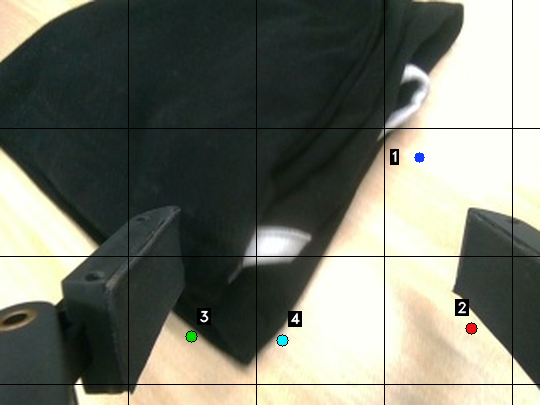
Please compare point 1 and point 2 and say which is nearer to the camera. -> point 2
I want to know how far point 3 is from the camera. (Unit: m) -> around 0.126m
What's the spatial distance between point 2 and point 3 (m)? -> around 0.094m
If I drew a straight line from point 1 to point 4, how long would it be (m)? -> around 0.095m
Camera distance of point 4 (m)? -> around 0.123m
